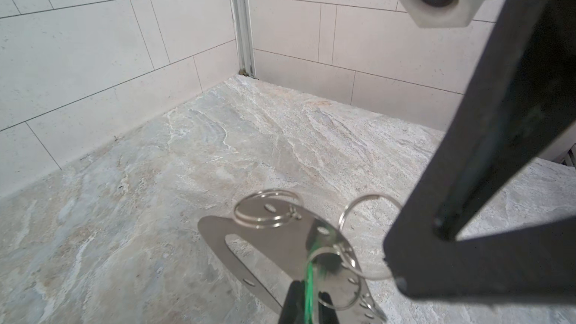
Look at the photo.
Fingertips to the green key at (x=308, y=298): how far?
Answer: Estimated at 0.4 in.
